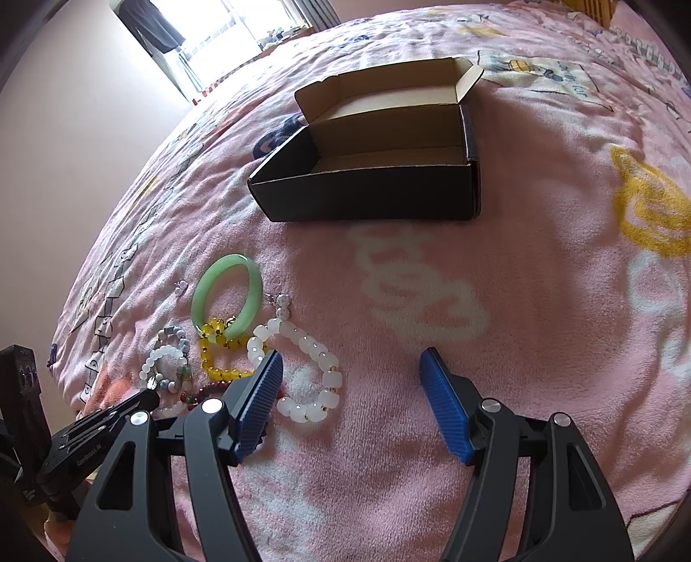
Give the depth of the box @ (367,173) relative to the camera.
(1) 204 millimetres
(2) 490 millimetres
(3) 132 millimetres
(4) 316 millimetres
(3)
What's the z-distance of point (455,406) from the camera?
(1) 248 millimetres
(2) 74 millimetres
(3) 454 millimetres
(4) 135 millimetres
(2)
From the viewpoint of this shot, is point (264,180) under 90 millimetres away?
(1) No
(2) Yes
(1)
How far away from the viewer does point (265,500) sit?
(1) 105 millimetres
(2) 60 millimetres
(1)
